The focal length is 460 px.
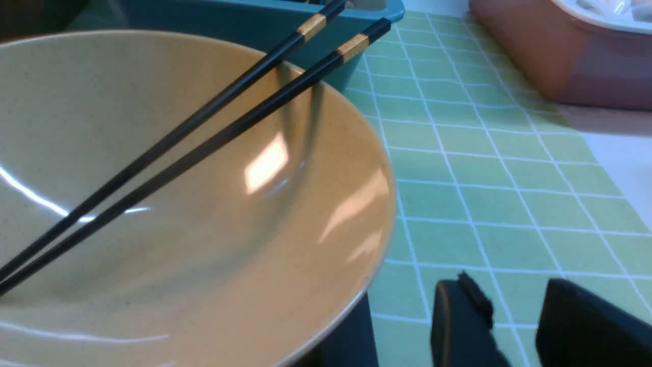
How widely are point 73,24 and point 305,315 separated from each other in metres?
0.403

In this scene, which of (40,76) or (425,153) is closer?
(40,76)

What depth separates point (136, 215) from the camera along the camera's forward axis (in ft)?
0.894

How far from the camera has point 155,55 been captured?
26.8cm

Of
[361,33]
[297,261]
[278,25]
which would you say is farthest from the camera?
[278,25]

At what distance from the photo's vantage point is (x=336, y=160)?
0.248 metres

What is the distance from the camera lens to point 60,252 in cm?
23.3

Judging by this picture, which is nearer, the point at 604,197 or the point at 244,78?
the point at 244,78

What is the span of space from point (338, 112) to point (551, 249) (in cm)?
17.7

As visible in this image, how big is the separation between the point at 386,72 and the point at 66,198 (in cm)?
31.3

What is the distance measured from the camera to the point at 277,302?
0.213 meters

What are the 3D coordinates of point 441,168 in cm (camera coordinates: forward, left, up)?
(36.3, -8.4, 1.9)

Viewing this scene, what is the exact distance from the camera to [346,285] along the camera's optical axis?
0.184 metres

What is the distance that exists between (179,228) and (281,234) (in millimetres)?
63

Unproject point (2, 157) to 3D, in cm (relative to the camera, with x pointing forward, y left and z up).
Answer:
(24.2, 17.4, 1.8)

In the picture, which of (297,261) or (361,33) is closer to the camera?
(297,261)

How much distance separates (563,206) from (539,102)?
0.156 metres

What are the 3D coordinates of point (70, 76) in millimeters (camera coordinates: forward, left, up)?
(257, 147, 64)

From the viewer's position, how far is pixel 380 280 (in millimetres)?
275

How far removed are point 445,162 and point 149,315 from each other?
24.3 cm

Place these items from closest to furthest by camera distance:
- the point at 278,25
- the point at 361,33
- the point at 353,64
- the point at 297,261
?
the point at 297,261 < the point at 361,33 < the point at 278,25 < the point at 353,64

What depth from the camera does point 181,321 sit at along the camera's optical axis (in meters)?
0.230

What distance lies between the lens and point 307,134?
10.42 inches
